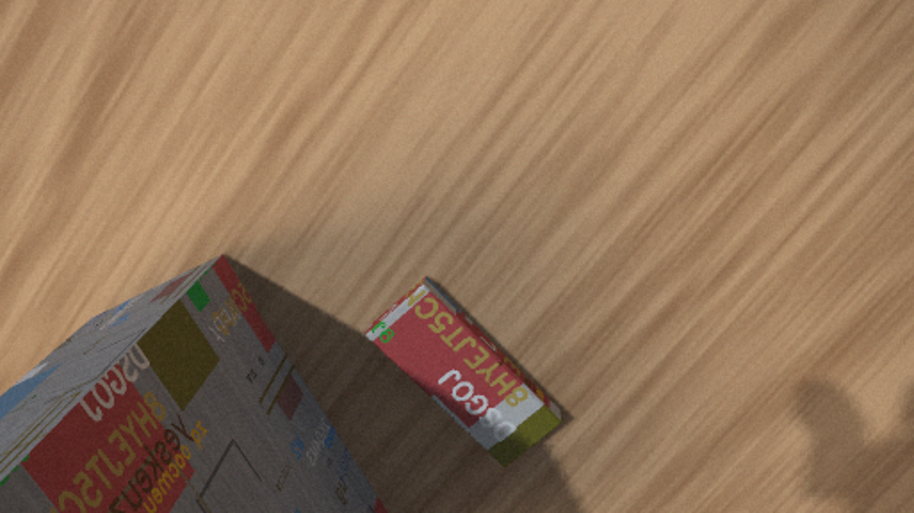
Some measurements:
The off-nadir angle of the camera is 19°.
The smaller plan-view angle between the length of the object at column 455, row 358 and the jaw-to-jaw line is 49°.
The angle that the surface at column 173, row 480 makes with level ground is 90°.
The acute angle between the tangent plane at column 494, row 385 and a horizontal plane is 0°.
